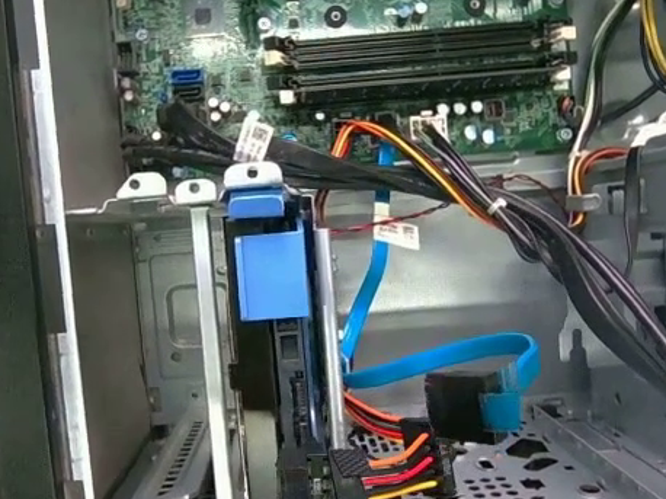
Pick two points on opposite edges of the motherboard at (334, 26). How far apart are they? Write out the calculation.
True span: about 24.0 cm
Opposite edges: (115, 26), (570, 26)
Apparent span = 570 - 115 = 455 px
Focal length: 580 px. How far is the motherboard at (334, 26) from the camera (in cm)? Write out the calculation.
Depth = focal length * true span / apparent span = 580 * 24.0 / 455 = 30.6 cm
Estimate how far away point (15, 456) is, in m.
0.165
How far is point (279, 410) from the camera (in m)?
0.185
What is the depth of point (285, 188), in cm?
17.7
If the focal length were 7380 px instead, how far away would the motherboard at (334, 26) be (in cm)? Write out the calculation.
Depth = focal length * true span / apparent span = 7380 * 24.0 / 455 = 389.3 cm
